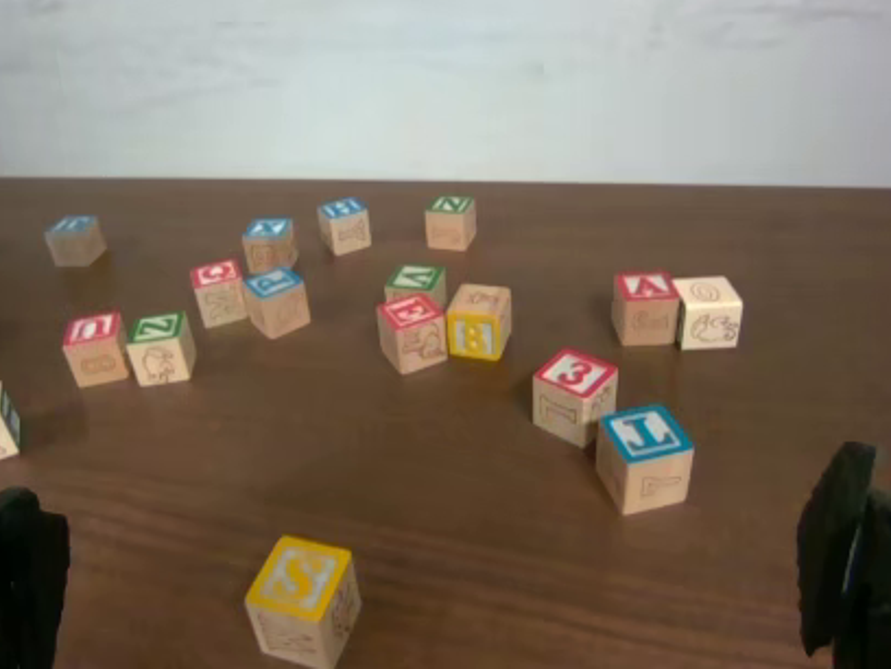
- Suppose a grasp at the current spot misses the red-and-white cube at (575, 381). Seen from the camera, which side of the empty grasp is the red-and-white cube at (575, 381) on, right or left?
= right
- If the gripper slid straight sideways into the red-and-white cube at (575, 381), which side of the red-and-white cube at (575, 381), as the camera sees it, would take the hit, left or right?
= left
